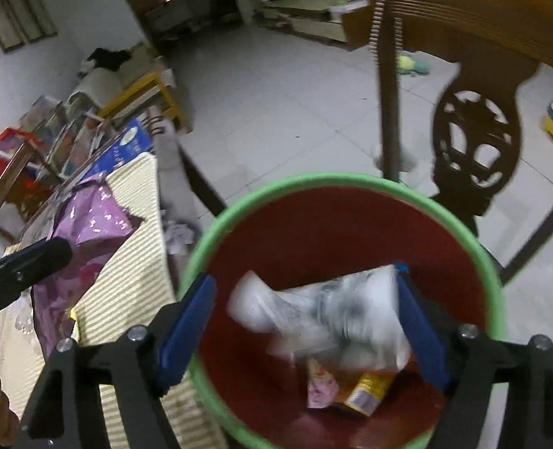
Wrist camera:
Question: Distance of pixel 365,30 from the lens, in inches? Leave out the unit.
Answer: 75.0

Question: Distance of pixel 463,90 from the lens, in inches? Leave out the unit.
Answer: 11.7

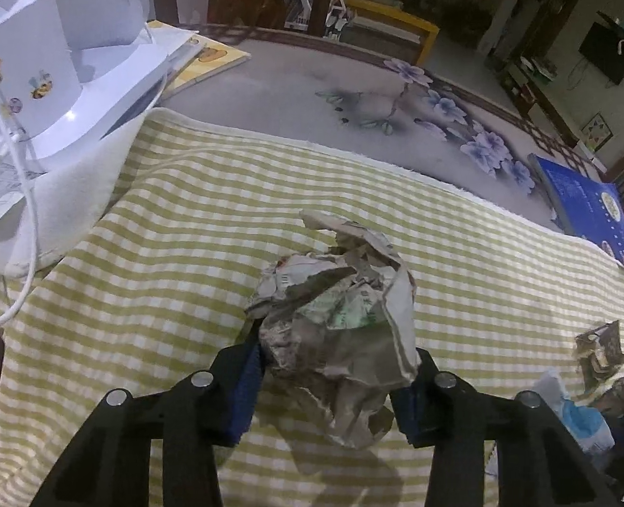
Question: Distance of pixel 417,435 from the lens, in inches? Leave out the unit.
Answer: 2.4

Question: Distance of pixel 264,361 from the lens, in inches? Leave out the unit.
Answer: 3.9

